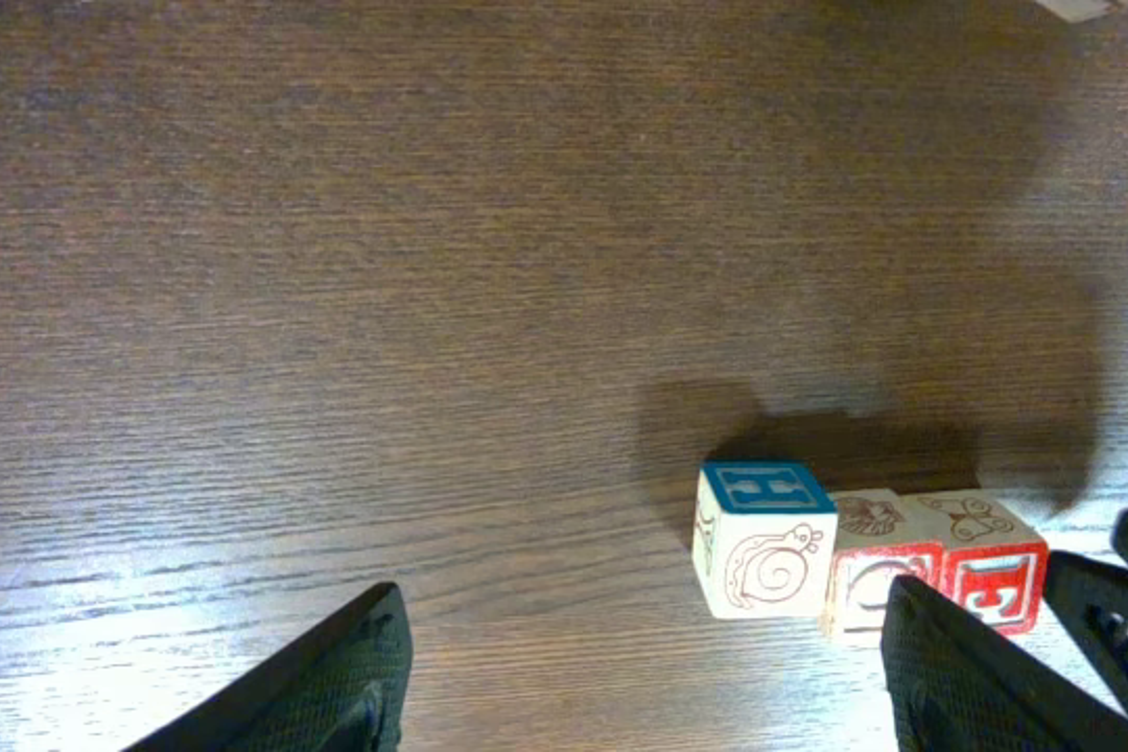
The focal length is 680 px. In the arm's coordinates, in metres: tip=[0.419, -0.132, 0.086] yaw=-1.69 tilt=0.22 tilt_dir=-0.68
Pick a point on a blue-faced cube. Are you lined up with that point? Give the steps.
Blue-faced cube: pixel (763, 542)
Going straight down, the gripper lands at: (607, 408)
Offset right in the image ≈ 0.036 m
Offset up in the image ≈ -0.026 m
Image right, in the arm's axes = (cos(yaw), sin(yaw)) = (cos(-1.69), sin(-1.69)) = (-0.119, -0.993)
Image up, in the arm's axes = (-sin(yaw), cos(yaw)) = (0.993, -0.119)
Move = offset right × image right + offset up × image up = 0.036 × (-0.119, -0.993) + (-0.026) × (0.993, -0.119) = (-0.030, -0.033) m
Target = tip + move = (0.419, -0.132) + (-0.030, -0.033) = (0.389, -0.165) m
Length of the move = √((-0.030)² + (-0.033)²) = 0.045 m
Lined up (within 0.02 m)? 0.045 ≥ 0.02, so no
